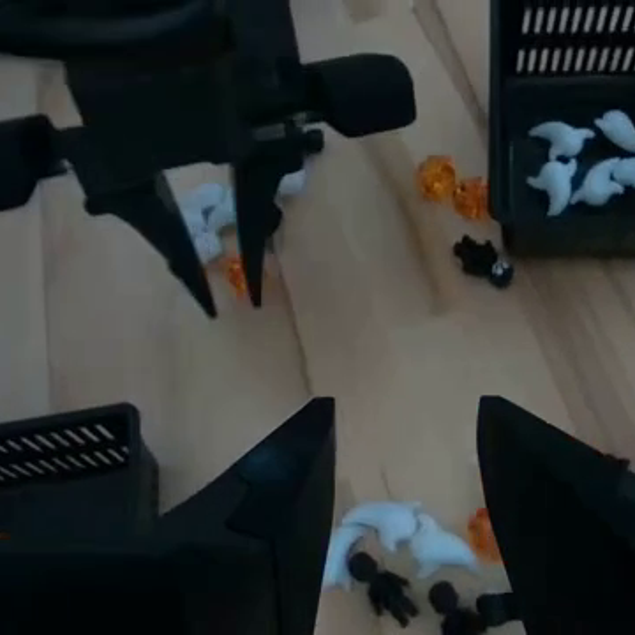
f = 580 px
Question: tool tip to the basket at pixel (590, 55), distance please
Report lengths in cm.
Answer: It's 32.1 cm.

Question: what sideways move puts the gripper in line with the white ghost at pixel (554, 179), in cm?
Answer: Best guess: 10.1 cm to the right.

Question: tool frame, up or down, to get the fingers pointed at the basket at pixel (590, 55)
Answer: It's up.

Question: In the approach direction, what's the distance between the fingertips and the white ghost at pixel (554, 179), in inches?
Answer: I'd say 9.0 in.

